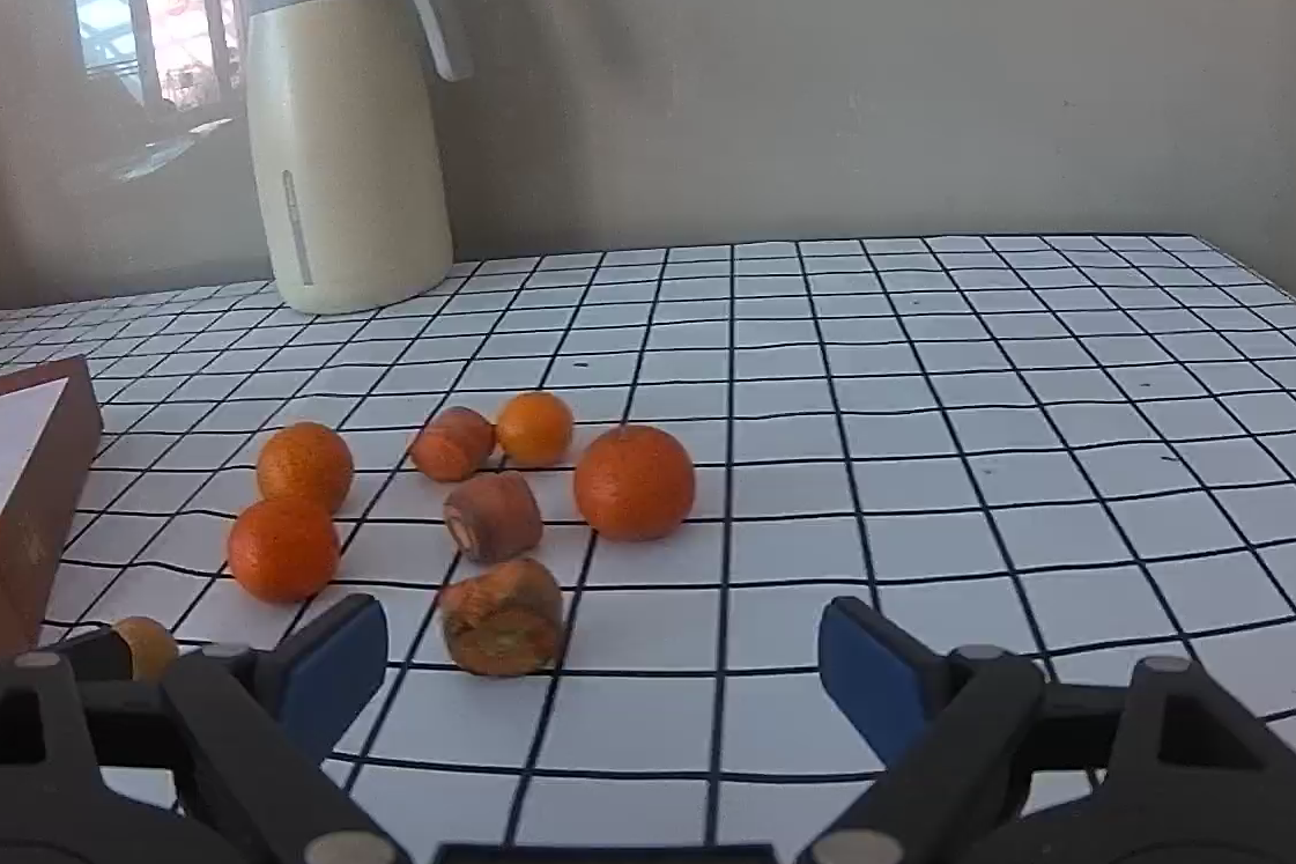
If this photo were converted to a disparity image with closer points shown lighter, which would be lighter, the cream thermos jug or the mottled orange-brown fruit seen at (637,484)? -> The mottled orange-brown fruit
Which one is the better candidate to cover up the other by being placed over it, the mottled orange-brown fruit seen at (637,484) or the cream thermos jug? -> The cream thermos jug
Would panning the wrist camera slightly left bring the orange seen at (303,457) nearer the image centre? -> Yes
Looking at this photo, which side of the mottled orange-brown fruit seen at (637,484) holds the cream thermos jug, right or left? -> Left
If a background remover erased everything farther away than the nearer of the orange seen at (303,457) and the cream thermos jug, would the orange seen at (303,457) be erased? -> No
If the camera pans steadily, which direction, left or right, keeps the cream thermos jug in view the longest? -> Left
